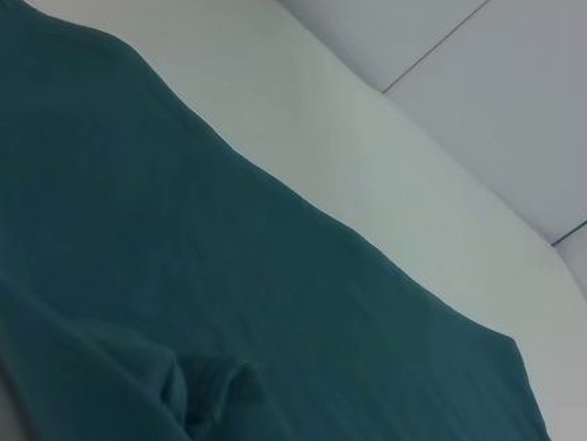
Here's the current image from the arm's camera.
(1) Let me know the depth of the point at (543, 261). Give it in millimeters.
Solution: 1072 millimetres
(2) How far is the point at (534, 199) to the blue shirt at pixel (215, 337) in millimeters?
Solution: 818 millimetres
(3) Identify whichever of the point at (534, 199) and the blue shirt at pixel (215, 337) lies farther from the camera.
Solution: the point at (534, 199)
